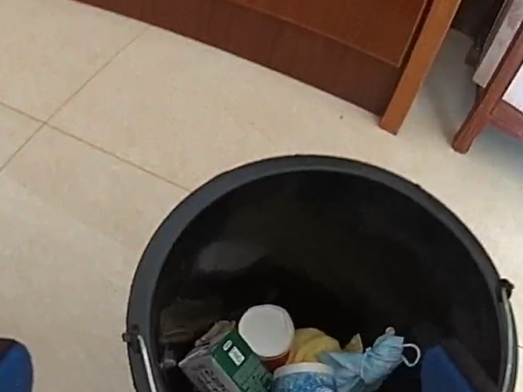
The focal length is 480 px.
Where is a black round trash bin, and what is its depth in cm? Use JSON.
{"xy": [380, 249], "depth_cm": 36.9}
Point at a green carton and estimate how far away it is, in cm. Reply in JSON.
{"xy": [232, 368], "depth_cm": 38.3}
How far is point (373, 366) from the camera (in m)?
0.377
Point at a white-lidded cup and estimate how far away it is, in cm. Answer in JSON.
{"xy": [265, 329], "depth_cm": 42.1}
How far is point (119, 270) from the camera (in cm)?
53.0
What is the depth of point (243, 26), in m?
0.699
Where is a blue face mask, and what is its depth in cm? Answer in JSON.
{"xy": [373, 357], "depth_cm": 37.8}
